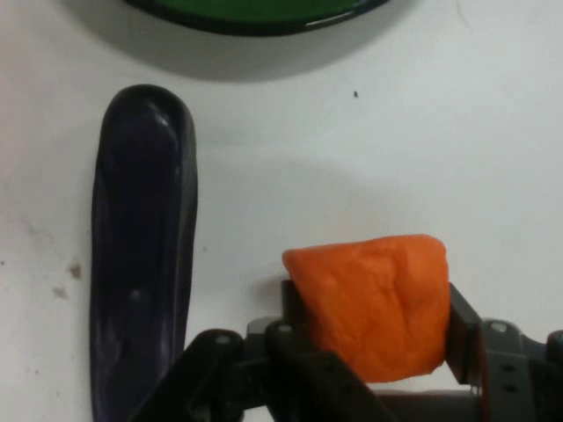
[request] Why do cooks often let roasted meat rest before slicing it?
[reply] To keep it juicy
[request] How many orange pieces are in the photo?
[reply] There is one orange piece.
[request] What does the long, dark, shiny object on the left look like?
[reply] It looks like an eggplant.
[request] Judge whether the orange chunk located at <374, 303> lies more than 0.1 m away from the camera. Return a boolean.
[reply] true
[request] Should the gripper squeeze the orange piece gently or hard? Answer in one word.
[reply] Gently
